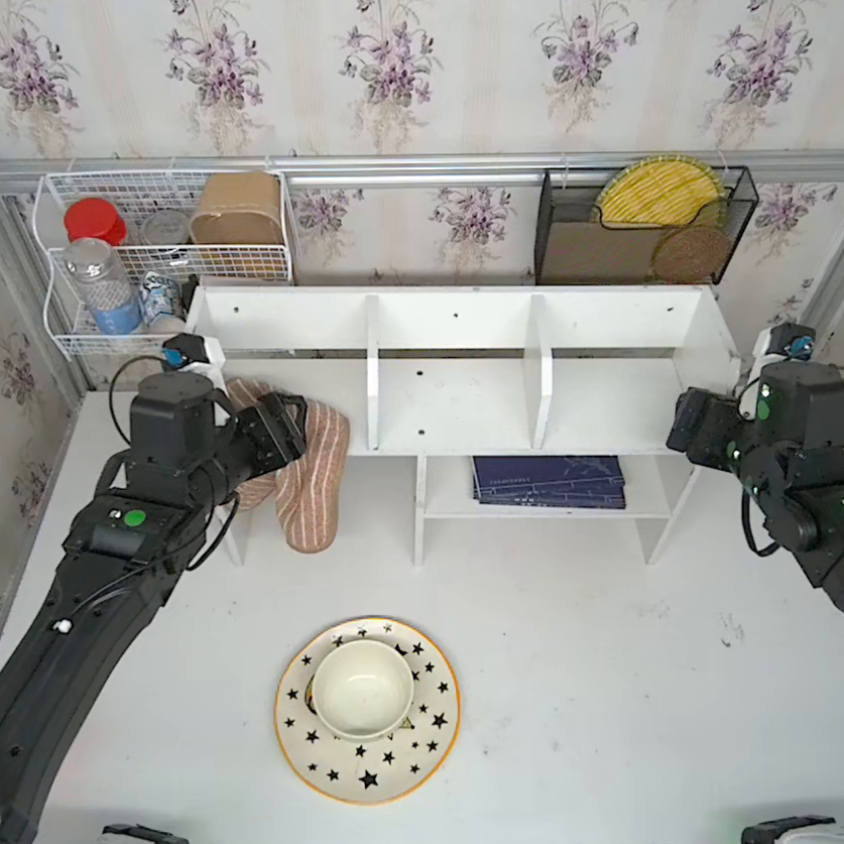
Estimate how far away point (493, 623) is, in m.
0.942
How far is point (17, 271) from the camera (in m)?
1.049
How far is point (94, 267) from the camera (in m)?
0.857
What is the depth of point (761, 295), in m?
1.156
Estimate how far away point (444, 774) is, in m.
0.832
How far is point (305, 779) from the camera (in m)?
0.813
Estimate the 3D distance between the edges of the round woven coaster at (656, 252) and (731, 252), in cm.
10.0
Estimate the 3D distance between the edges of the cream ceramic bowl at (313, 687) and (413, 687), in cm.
11.9
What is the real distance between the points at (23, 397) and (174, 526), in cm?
70.3
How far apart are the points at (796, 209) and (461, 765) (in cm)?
87.9
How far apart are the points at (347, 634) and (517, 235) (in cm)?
60.6
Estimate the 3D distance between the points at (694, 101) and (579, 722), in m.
0.788
